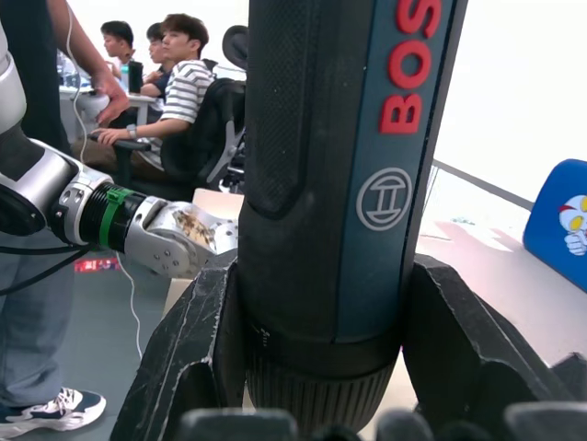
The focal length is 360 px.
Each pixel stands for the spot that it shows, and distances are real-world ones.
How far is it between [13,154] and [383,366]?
0.31m

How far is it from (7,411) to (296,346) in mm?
1133

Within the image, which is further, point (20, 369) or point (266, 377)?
point (20, 369)

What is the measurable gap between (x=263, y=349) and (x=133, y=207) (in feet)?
0.84

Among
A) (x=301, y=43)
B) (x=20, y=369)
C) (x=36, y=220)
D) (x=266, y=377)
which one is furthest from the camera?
(x=20, y=369)

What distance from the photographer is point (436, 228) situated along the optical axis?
716 millimetres

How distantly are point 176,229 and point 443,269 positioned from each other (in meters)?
0.25

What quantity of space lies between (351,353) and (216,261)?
0.119ft

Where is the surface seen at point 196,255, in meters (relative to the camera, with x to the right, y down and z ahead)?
(-0.078, 0.029, 0.291)

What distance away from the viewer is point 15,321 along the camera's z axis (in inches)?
28.53

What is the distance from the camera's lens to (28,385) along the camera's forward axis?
0.84 metres

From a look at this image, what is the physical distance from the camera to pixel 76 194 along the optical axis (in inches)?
11.62

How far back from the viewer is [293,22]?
0.183 ft

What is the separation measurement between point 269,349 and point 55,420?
1119 mm

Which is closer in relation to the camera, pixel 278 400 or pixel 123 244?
pixel 278 400

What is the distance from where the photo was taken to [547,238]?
64.2 centimetres

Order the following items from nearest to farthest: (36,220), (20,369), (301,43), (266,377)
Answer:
1. (301,43)
2. (266,377)
3. (36,220)
4. (20,369)

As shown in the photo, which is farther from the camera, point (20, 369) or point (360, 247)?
point (20, 369)

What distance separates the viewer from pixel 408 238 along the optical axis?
6.8 cm

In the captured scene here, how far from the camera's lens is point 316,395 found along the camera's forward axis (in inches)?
3.03

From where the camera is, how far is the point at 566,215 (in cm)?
61.5

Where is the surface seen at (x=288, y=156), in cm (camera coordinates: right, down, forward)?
(-0.1, -1.1, 6.1)

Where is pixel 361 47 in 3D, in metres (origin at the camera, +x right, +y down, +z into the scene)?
(0.010, -0.026, 0.054)
